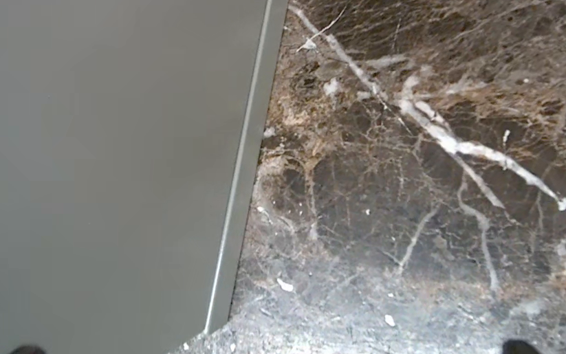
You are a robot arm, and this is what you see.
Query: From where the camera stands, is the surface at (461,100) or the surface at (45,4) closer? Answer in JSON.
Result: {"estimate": "surface at (45,4)"}
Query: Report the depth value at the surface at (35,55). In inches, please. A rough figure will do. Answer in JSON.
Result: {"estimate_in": 5}
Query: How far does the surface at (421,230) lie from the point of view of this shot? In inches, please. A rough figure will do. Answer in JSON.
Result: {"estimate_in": 9}
